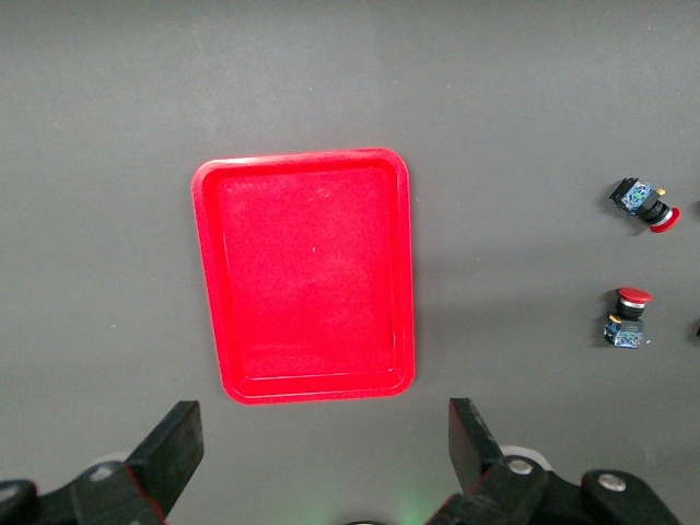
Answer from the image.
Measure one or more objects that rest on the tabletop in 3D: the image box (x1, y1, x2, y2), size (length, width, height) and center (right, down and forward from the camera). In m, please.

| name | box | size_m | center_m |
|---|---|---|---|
| small black toy figure | [609, 178, 681, 233] | [0.080, 0.040, 0.031] | [0.375, -0.074, 0.535] |
| red plastic tray | [192, 149, 415, 404] | [0.333, 0.265, 0.027] | [-0.053, 0.029, 0.561] |
| small black toy figure | [603, 288, 653, 349] | [0.079, 0.042, 0.028] | [0.378, 0.074, 0.572] |

